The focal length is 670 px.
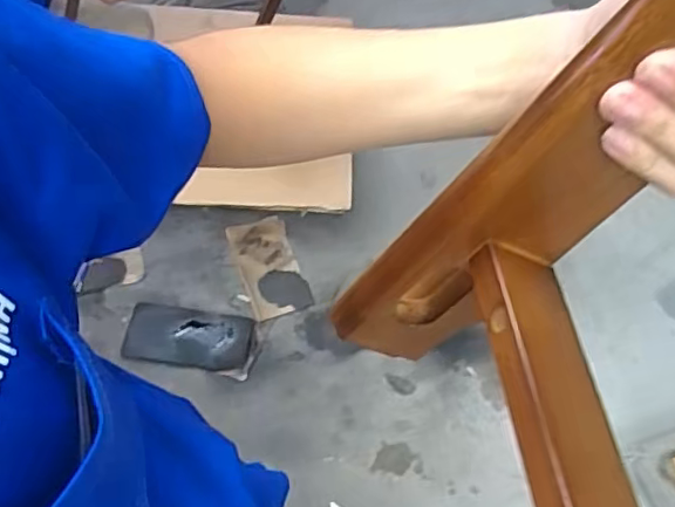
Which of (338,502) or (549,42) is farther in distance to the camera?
(338,502)

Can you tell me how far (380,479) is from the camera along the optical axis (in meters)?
1.53

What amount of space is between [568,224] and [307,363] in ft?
4.60

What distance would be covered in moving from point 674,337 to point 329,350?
931mm

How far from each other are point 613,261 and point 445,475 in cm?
80.7

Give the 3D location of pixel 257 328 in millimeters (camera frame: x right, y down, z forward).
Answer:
(-206, 193, 1712)

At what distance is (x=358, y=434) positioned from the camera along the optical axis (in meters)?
1.59

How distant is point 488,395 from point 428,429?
172mm

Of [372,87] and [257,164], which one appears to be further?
[257,164]

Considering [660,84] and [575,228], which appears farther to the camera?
[575,228]

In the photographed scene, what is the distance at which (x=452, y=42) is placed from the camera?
0.36 meters

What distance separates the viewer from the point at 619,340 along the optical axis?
69.30 inches

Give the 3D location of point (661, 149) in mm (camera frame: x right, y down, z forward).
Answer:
(134, -43, 274)

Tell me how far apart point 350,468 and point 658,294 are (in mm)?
993

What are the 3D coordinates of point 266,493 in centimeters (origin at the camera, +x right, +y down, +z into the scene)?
(-6.5, 21.9, 61.0)

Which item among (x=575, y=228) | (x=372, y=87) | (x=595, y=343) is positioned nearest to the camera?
(x=575, y=228)

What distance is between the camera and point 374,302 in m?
0.39

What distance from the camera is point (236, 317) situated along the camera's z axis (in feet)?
5.66

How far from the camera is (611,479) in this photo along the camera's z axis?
278mm

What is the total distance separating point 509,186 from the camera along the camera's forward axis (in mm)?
311

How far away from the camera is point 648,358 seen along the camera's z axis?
174.3cm

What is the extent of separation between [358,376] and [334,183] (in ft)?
1.59

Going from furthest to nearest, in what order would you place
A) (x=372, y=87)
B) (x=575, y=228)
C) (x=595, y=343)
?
1. (x=595, y=343)
2. (x=372, y=87)
3. (x=575, y=228)
